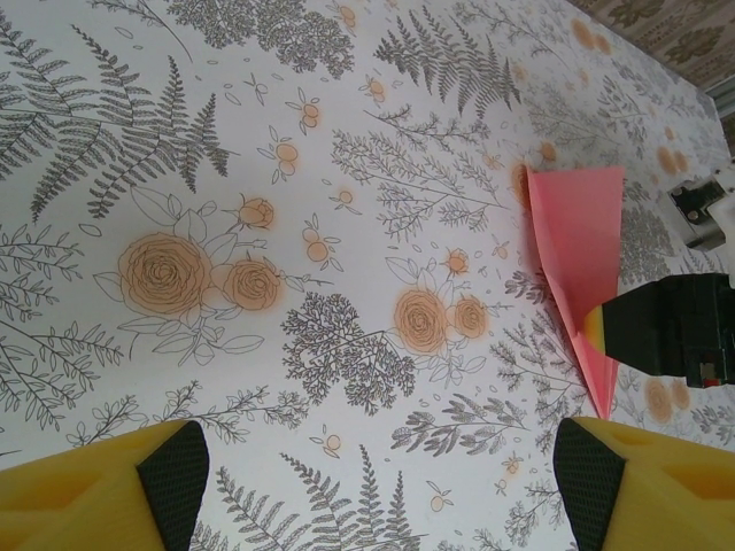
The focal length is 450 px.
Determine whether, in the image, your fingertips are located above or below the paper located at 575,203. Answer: Below
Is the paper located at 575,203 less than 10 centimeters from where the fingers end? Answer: No
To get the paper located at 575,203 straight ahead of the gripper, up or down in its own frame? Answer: Down
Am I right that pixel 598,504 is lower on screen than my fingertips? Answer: Yes
